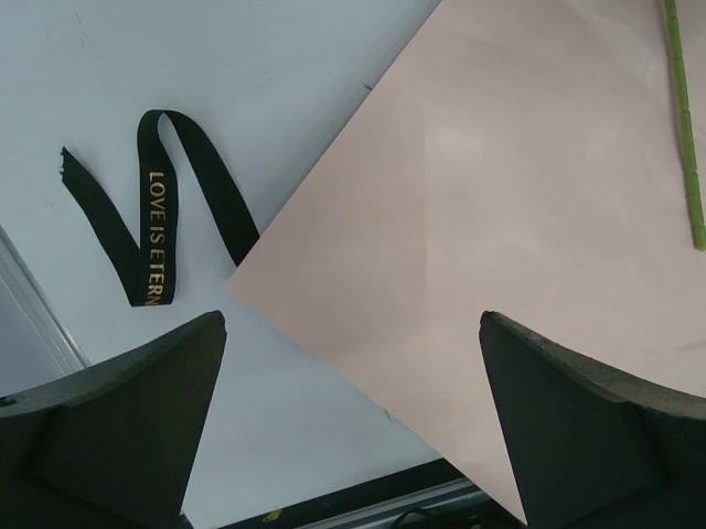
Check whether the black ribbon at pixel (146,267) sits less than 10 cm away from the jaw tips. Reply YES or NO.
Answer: NO.
